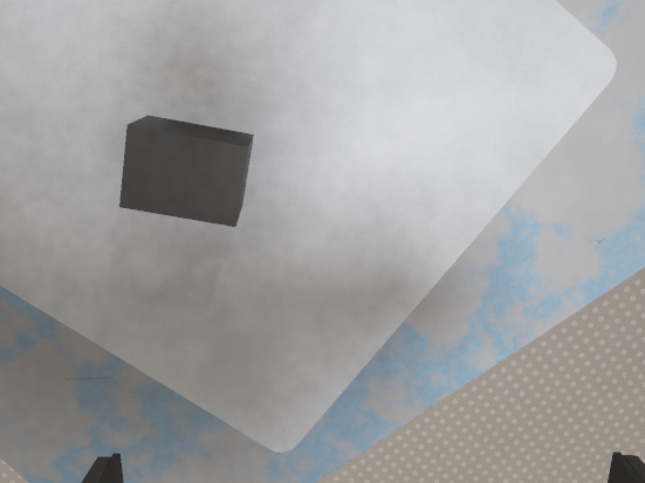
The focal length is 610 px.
camera depth of the block near (185, 170)	0.27 m
the point at (50, 185) distance from viewpoint	0.31 m
the point at (390, 205) depth (from camera)	0.32 m
direct distance the block near (185, 170)–the point at (43, 316)	0.13 m
measured depth of the point at (597, 246)	0.33 m
